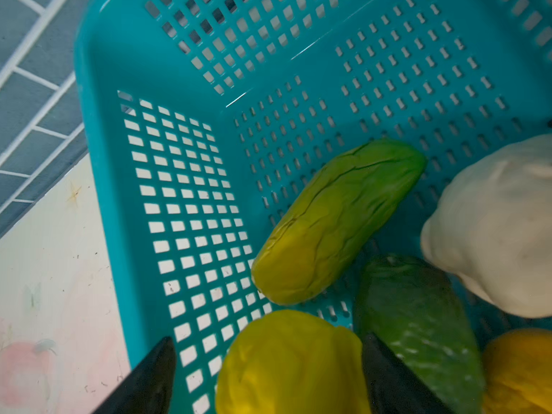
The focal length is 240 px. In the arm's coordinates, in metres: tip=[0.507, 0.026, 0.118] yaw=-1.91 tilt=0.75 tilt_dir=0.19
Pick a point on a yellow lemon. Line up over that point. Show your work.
Yellow lemon: at (543, 366)
Going straight down, the gripper lands at: (315, 301)
Error right in the image ≈ 0.100 m
Error up in the image ≈ -0.008 m
Image right, in the arm's axes = (cos(yaw), sin(yaw)) = (cos(-1.91), sin(-1.91)) = (-0.333, -0.943)
Image up, in the arm's axes = (-sin(yaw), cos(yaw)) = (0.943, -0.333)
Move = error right * image right + error up * image up = 0.100 * (-0.333, -0.943) + (-0.008) * (0.943, -0.333) = (-0.041, -0.092) m
New position = tip + move = (0.507, 0.026) + (-0.041, -0.092) = (0.466, -0.066) m
Distance to move = sqrt((-0.041)^2 + (-0.092)^2) = 0.101 m
Lined up before the move (within 0.02 m)? 0.101 >= 0.02, so no
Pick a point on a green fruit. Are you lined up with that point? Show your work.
Green fruit: at (350, 198)
Going straight down, the gripper lands at: (315, 301)
Error right in the image ≈ 0.032 m
Error up in the image ≈ 0.061 m
Image right, in the arm's axes = (cos(yaw), sin(yaw)) = (cos(-1.91), sin(-1.91)) = (-0.333, -0.943)
Image up, in the arm's axes = (-sin(yaw), cos(yaw)) = (0.943, -0.333)
Move = error right * image right + error up * image up = 0.032 * (-0.333, -0.943) + 0.061 * (0.943, -0.333) = (0.047, -0.050) m
New position = tip + move = (0.507, 0.026) + (0.047, -0.050) = (0.554, -0.024) m
Distance to move = sqrt(0.047^2 + (-0.050)^2) = 0.069 m
Lined up (within 0.02 m)? 0.069 >= 0.02, so no
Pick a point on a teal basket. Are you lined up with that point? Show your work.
Teal basket: at (234, 82)
Going straight down, the gripper lands at: (315, 301)
Error right in the image ≈ -0.058 m
Error up in the image ≈ 0.166 m
Image right, in the arm's axes = (cos(yaw), sin(yaw)) = (cos(-1.91), sin(-1.91)) = (-0.333, -0.943)
Image up, in the arm's axes = (-sin(yaw), cos(yaw)) = (0.943, -0.333)
Move = error right * image right + error up * image up = -0.058 * (-0.333, -0.943) + 0.166 * (0.943, -0.333) = (0.176, -0.001) m
New position = tip + move = (0.507, 0.026) + (0.176, -0.001) = (0.683, 0.025) m
Distance to move = sqrt(0.176^2 + (-0.001)^2) = 0.176 m
Lined up (within 0.02 m)? 0.176 >= 0.02, so no
